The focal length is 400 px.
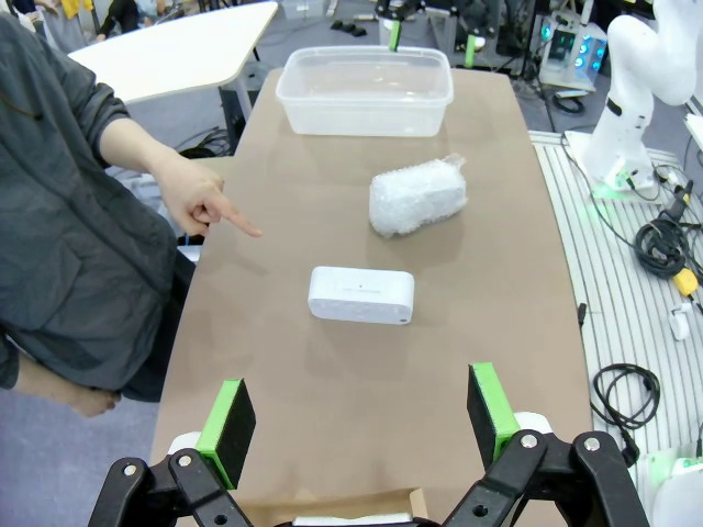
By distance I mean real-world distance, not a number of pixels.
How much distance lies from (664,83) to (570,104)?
6.723 ft

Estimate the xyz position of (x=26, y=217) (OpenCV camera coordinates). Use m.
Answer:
(-0.435, -0.069, 0.399)

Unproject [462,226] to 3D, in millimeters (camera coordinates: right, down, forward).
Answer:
(177, -71, 632)

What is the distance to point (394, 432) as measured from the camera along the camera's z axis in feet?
1.546

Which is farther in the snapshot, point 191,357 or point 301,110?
point 301,110

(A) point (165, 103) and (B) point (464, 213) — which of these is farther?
(A) point (165, 103)

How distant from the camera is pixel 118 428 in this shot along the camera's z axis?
131.3 centimetres

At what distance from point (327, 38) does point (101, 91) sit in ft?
8.932

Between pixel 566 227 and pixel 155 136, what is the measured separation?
7.952ft

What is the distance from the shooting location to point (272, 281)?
23.39 inches

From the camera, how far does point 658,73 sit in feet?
1.749

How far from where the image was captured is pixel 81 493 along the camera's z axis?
1157 mm

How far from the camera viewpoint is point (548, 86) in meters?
2.373

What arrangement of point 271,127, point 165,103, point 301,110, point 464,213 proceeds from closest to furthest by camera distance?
point 464,213
point 301,110
point 271,127
point 165,103

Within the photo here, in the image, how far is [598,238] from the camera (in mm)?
774

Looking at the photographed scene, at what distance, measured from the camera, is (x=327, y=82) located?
83.6 centimetres

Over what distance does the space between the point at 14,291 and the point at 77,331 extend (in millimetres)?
128
